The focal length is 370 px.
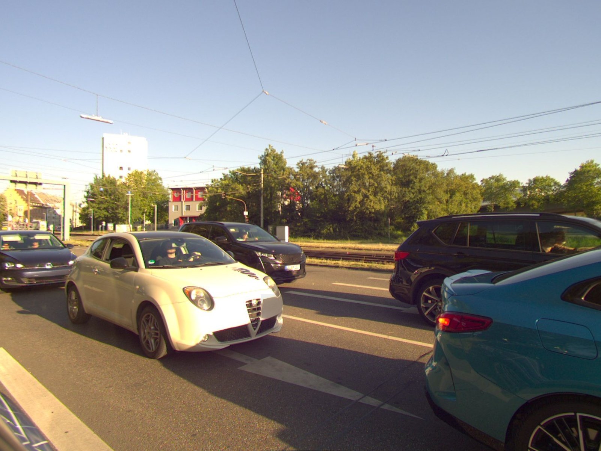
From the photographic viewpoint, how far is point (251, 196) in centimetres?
6485

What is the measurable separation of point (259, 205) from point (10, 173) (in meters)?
36.2

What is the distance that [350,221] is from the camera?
51851mm

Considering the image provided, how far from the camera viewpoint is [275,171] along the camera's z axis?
62368 mm

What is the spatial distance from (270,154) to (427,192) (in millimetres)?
26459

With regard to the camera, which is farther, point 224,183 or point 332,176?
point 224,183

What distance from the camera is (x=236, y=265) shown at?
16.7 feet

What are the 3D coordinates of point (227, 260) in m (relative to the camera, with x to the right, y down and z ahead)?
(-1.07, 0.50, 5.55)

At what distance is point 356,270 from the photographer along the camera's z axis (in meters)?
13.7

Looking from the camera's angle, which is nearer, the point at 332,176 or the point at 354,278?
the point at 354,278

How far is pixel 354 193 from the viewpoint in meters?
51.0

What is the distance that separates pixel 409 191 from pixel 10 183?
42.4m

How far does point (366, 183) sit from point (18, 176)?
120 ft

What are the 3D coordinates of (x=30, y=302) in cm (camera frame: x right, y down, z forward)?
(-549, 152, 774)

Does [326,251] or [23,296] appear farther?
[326,251]

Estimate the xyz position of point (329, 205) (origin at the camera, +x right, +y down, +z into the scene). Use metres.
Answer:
(4.05, -2.72, 52.00)

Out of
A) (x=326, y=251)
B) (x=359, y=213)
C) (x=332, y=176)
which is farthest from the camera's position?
(x=332, y=176)

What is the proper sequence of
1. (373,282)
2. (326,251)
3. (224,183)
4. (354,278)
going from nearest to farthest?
(373,282), (354,278), (326,251), (224,183)

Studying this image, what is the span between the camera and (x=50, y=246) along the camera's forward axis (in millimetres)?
10956

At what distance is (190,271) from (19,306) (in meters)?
5.23

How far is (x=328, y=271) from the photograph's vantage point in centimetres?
1314

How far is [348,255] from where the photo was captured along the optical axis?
22780 millimetres

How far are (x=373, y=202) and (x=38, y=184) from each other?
35.7m
